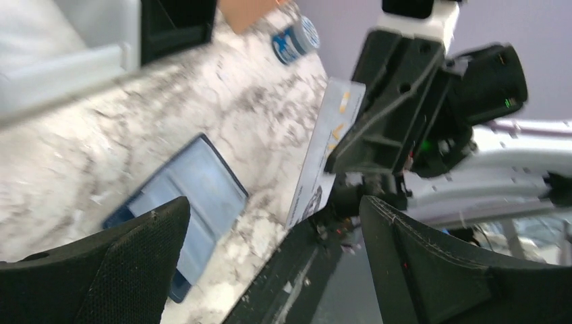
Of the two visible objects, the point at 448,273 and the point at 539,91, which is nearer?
the point at 448,273

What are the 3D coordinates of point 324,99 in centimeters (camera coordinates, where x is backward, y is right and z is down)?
(-14.8, 1.8, -3.4)

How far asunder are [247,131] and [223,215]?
0.143 m

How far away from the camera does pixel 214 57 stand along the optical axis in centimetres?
40.9

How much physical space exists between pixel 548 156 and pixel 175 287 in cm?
45.1

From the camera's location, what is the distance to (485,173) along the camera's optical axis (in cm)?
44.2

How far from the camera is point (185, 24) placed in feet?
1.054

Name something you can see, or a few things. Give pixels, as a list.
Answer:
- holder [193, 196]

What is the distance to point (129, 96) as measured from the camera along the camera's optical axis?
0.289 metres

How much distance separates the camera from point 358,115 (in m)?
0.186

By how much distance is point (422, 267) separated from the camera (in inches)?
3.25

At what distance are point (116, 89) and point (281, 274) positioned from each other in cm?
30.6

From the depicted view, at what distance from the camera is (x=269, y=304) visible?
0.378 meters

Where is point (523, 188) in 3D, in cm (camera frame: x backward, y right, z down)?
(-42.9, 34.8, 3.4)

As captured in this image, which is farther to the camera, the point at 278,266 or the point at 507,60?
the point at 278,266

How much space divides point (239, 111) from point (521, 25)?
1.918ft

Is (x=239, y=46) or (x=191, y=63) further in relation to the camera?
(x=239, y=46)

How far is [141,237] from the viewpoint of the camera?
98 millimetres
